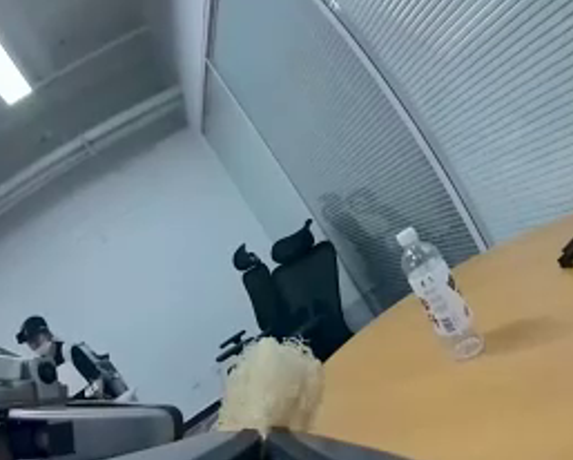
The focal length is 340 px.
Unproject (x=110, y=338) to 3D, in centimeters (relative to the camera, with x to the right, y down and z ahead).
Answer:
(-169.5, 102.0, 288.1)

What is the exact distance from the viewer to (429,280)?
479mm

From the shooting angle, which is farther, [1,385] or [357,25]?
[357,25]

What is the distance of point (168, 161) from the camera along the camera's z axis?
342.5 centimetres

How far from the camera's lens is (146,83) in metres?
3.260

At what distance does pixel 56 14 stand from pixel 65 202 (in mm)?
1811

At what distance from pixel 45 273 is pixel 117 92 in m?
1.987

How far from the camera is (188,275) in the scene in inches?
123.99

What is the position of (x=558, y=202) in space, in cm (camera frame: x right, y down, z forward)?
(72.8, -8.9, 77.4)

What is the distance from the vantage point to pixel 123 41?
2.827 m

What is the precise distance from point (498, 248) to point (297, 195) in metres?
1.565

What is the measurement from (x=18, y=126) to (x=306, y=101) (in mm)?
2917

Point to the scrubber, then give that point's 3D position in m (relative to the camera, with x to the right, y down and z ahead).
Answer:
[268,378], at (-0.006, 0.053, 0.112)

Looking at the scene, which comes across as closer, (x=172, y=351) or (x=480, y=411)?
(x=480, y=411)

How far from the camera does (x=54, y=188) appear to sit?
10.305ft

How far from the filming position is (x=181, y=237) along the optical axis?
3.237 meters

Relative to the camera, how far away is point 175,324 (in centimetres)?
301.0
